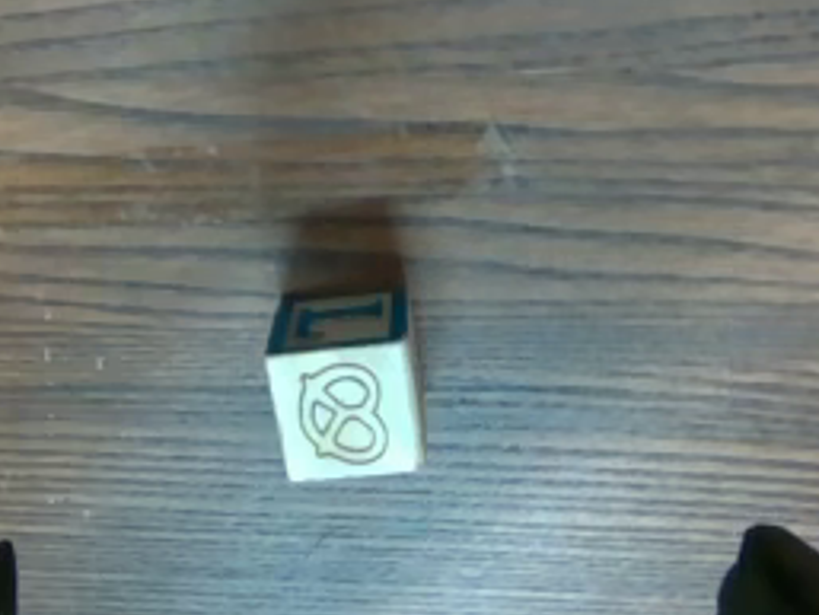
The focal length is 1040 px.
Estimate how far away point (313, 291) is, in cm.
23.8
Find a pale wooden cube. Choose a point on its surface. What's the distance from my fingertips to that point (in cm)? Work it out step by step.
Where the fingertips would meet: at (318, 585), depth ≈ 9.5 cm
Pale wooden cube: at (342, 339), depth ≈ 21.2 cm
Ahead = object depth − fingertip depth = 21.2 − 9.5 = 11.7 cm
Right of the fingertips ≈ 0.4 cm
Down from the fingertips ≈ -0.9 cm
Distance = √(ahead² + right² + down²) = √(11.7² + 0.4² + (-0.9)²) = 11.7 cm
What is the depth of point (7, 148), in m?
0.232
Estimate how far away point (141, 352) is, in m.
0.246
